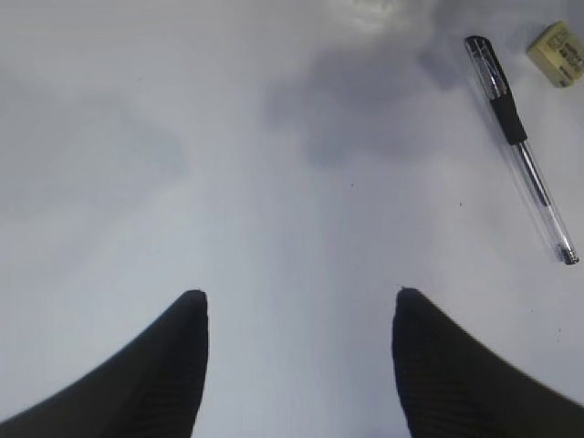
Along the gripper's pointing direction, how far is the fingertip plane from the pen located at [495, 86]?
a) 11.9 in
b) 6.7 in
b
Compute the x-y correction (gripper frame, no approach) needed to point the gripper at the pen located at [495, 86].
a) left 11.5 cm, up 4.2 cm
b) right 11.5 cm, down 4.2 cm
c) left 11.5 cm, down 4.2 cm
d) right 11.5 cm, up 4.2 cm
d
